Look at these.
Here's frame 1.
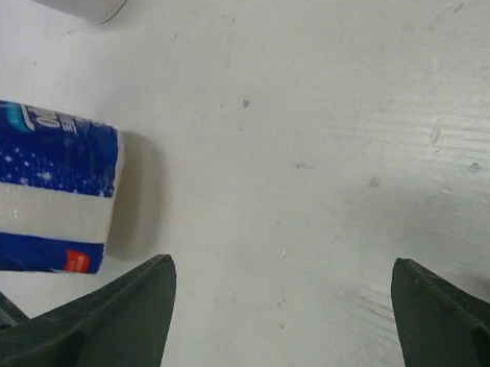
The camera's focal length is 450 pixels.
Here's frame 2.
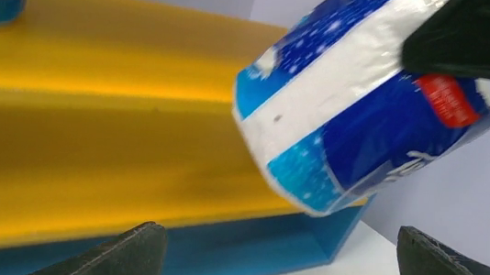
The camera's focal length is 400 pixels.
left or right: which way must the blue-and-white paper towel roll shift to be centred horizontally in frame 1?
right
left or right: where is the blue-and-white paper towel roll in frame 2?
right
